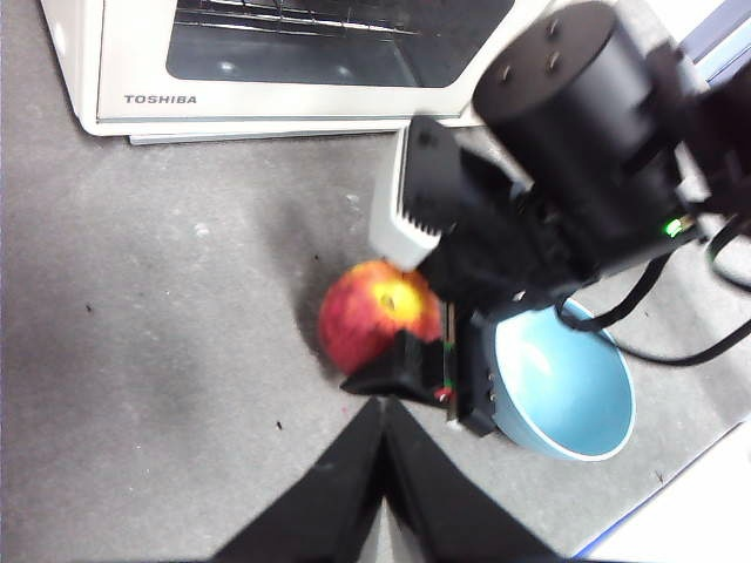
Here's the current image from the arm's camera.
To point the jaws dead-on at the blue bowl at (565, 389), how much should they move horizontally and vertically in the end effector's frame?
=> Right 0.140 m, down 0.154 m.
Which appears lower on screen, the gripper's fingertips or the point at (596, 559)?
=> The point at (596, 559).
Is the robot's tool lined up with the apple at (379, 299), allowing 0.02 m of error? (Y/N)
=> N.
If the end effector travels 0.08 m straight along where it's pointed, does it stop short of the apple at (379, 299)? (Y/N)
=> Y.
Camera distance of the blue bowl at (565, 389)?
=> About 0.417 m.
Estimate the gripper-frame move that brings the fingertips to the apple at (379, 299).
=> Left 0.004 m, down 0.047 m, forward 0.182 m.
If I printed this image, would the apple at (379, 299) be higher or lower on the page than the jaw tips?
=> Higher.
